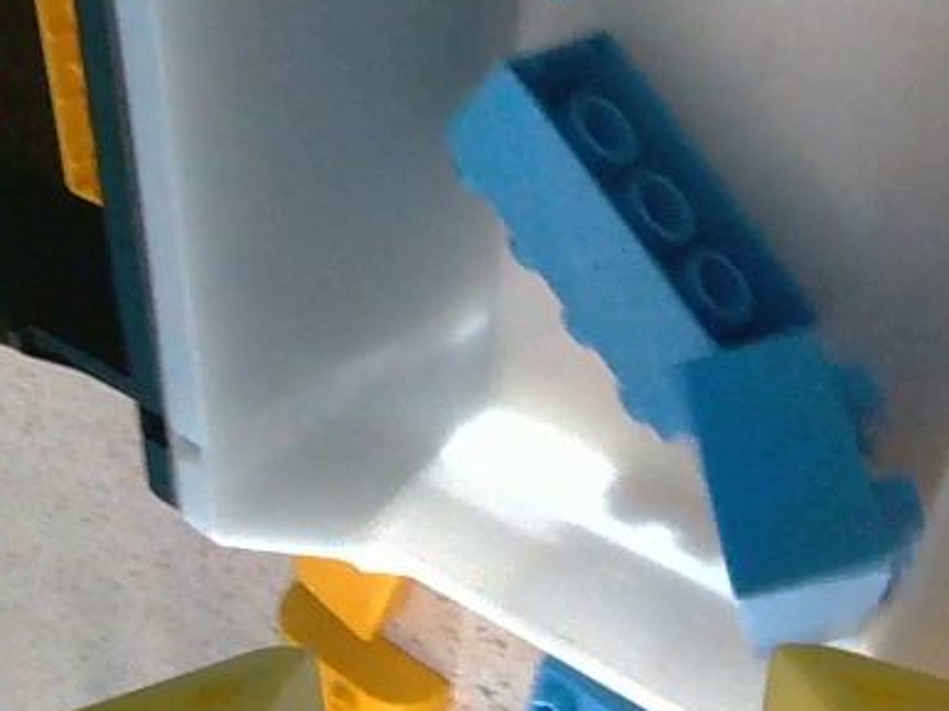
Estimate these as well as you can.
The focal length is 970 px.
Best lateral move for the gripper to clear the low blue brick near (x=662, y=276): left.
best vertical move in the frame to get away from the low blue brick near (x=662, y=276): down
